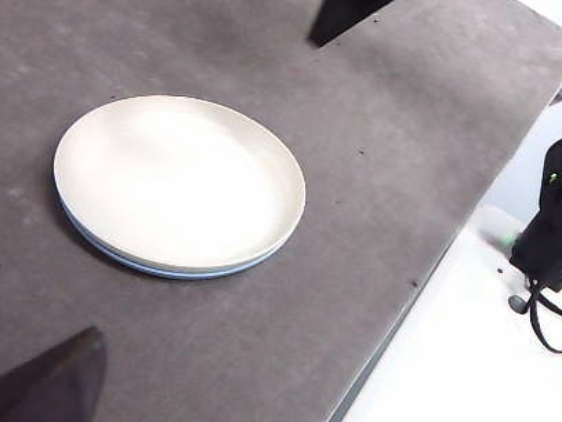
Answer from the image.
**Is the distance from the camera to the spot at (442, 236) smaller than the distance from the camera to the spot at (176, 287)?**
No

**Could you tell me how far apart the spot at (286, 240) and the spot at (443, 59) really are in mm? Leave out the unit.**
395

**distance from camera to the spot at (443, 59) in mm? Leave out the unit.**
802

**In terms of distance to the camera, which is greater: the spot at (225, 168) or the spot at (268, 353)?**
spot at (225, 168)

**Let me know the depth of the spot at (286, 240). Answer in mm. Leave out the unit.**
552

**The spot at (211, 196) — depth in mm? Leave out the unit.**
552

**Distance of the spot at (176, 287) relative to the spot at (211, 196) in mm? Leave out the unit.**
93

